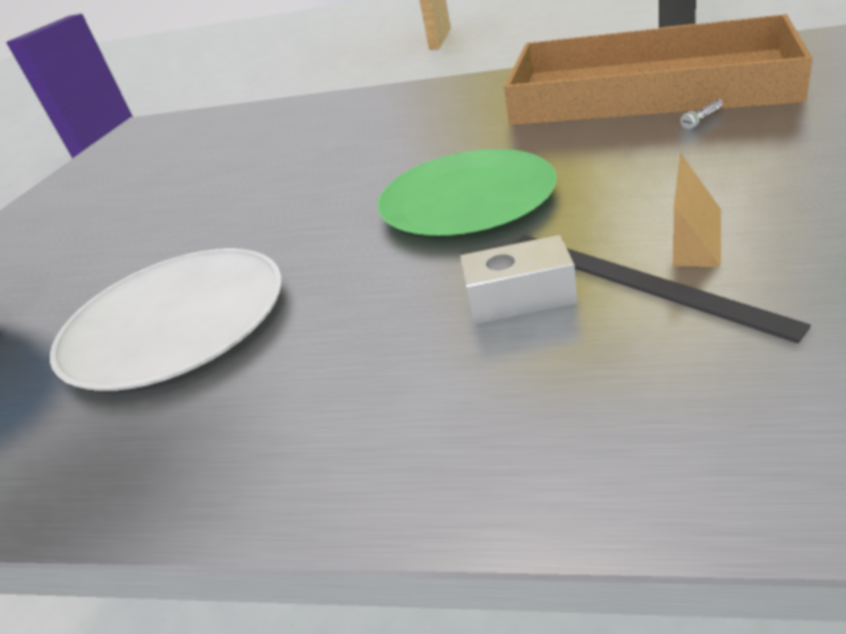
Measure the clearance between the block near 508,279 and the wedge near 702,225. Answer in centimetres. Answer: ~7.0 cm
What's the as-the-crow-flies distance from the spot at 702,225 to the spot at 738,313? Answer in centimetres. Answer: ~7.9 cm
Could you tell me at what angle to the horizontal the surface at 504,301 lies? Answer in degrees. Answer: ~90 deg
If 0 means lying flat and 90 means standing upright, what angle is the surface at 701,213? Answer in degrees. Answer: ~57 deg
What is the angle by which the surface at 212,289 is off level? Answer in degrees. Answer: ~0 deg
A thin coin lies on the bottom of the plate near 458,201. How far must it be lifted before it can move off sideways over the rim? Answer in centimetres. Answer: ~0.8 cm
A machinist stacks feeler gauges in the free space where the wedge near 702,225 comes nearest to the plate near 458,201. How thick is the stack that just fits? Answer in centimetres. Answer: ~10.0 cm
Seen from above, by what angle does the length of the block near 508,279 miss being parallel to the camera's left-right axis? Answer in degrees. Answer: ~3 deg
